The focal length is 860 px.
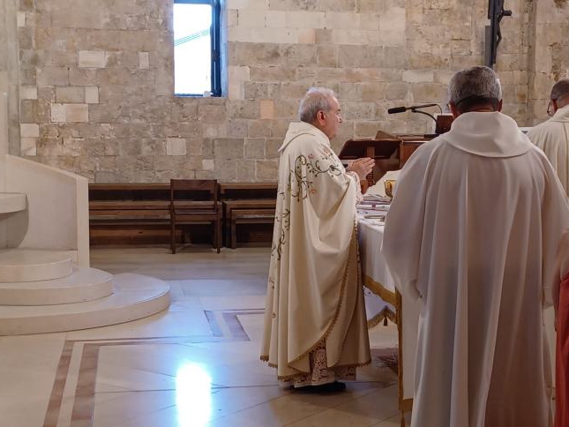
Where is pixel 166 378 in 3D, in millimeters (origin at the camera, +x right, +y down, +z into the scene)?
(-668, 931, 4917)

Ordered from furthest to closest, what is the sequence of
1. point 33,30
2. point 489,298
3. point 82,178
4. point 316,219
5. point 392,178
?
1. point 33,30
2. point 82,178
3. point 392,178
4. point 316,219
5. point 489,298

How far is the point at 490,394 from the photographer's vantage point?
9.80 ft

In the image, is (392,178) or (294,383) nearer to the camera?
(294,383)

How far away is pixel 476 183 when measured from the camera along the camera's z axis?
293 centimetres

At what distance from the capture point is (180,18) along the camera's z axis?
39.4 ft

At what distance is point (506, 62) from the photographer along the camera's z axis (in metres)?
12.0

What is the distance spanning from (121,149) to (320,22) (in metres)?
3.15

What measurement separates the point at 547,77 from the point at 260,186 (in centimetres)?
430

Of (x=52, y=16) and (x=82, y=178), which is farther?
(x=52, y=16)

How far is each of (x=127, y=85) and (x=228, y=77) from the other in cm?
131

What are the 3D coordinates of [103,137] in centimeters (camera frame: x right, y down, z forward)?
(-234, -99, 1130)

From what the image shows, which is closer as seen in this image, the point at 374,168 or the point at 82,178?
the point at 374,168

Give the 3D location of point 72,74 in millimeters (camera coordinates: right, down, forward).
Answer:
(-2704, -1776, 11154)

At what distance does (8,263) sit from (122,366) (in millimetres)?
1972

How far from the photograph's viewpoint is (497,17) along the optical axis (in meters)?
11.4

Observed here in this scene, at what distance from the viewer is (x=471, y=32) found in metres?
12.0

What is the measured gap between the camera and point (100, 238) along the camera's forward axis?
36.6ft

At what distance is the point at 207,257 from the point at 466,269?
741 cm

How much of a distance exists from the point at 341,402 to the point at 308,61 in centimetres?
781

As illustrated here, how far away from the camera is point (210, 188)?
10.8 metres

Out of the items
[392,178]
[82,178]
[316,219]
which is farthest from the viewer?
[82,178]

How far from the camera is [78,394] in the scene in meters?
4.62
